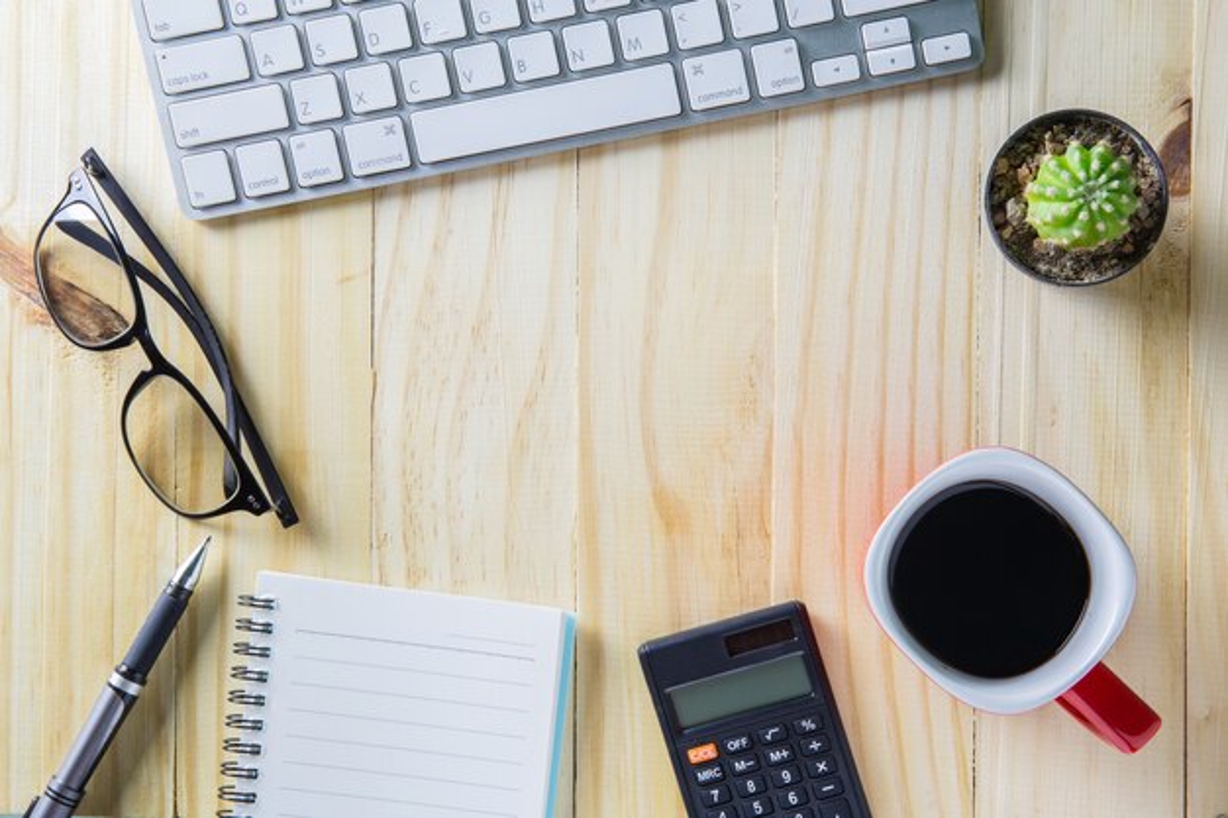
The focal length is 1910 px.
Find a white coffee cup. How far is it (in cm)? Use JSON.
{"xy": [1077, 648], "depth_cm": 59.6}
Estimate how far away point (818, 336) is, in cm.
64.0
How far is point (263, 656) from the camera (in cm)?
64.5
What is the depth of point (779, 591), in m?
0.643
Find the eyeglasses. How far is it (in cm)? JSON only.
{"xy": [163, 389], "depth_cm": 65.6}
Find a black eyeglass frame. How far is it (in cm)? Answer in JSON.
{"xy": [155, 357], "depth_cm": 64.3}
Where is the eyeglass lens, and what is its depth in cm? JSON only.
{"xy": [85, 277], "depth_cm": 65.6}
